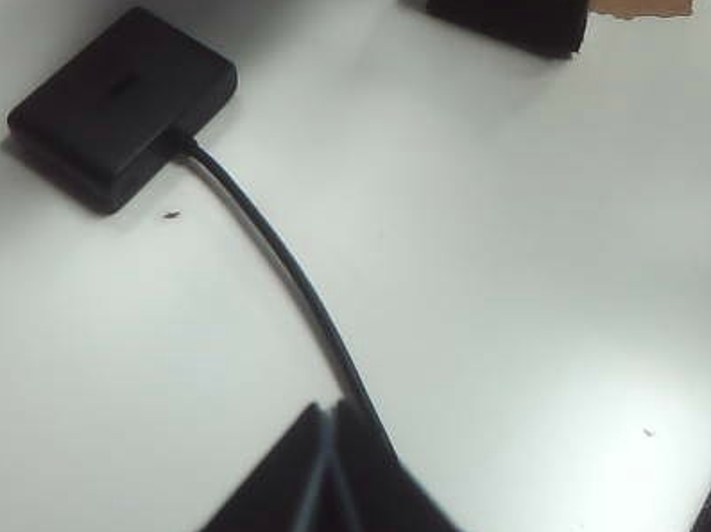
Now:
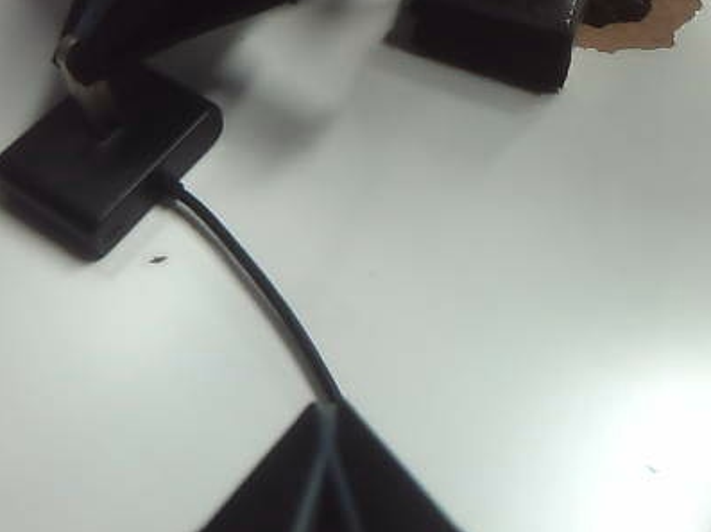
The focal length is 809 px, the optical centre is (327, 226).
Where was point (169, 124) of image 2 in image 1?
[184, 81]
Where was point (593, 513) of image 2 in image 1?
[587, 474]
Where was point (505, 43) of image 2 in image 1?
[522, 8]
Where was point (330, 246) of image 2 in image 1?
[340, 207]
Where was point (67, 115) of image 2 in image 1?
[83, 68]
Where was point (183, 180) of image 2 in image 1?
[197, 136]
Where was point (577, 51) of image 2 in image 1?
[593, 17]
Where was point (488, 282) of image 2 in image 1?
[494, 247]
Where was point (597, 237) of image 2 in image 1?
[604, 206]
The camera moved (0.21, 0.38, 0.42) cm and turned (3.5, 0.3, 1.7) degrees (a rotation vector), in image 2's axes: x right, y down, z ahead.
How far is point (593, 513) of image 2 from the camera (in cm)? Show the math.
Same point in image 1: (587, 474)
Lens distortion: small
Corrected for the turn = (587, 474) rotated by (-3.5, -0.3, -1.7) degrees = (596, 521)
Disparity in y = 521 - 513 = 8 px, too small to triangulate
Depth by eye ≈ 25.7 cm
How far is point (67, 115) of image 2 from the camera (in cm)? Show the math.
Same point in image 1: (83, 68)
Lens distortion: small
Corrected for the turn = (83, 68) rotated by (-3.5, -0.3, -1.7) degrees = (77, 126)
Disparity in y = 126 - 115 = 11 px
Pixels from centre = 126 - 226 = -100 px
Depth = (focal length * move down - pixels from centre * move ahead) / disparity = (809 * 0.38 - (-100) * 0.42) / 11 = (307.42 - (-42)) / 11 = 349.42 / 11 = 31.8 cm
